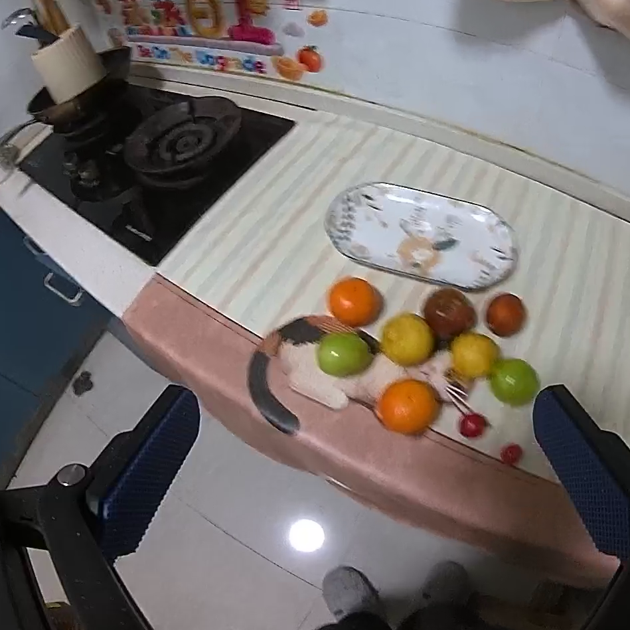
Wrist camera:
If you set the green fruit seen at (345, 355) next to the patterned oval plate seen at (386, 226) on a table, which would be smaller?
the green fruit
To reach the green fruit seen at (345, 355), which way would the black gas stove seen at (153, 160) need to slide across the image, right or left?
right
From what you can see on screen, is the patterned oval plate seen at (386, 226) up or down from the green fruit seen at (345, 355)?
up
